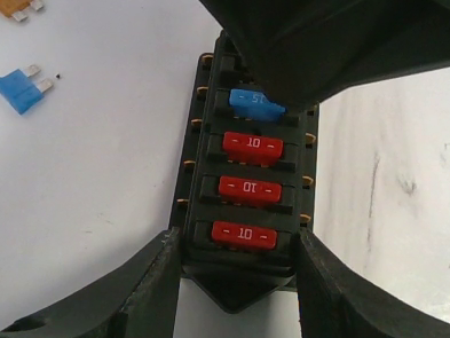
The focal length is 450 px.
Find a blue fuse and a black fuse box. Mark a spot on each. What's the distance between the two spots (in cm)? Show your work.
Blue fuse: at (252, 105), depth ≈ 15.1 cm
Black fuse box: at (244, 193), depth ≈ 13.9 cm
Offset across the image ≈ 2.9 cm
Depth offset = 15.1 - 13.9 = 1.2 cm
Straight-line distance = √(offset across the image² + depth offset²) = √(2.9² + 1.2²) = 3.1 cm
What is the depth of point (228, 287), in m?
0.152
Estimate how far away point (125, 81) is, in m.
0.192
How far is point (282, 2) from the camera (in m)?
0.094
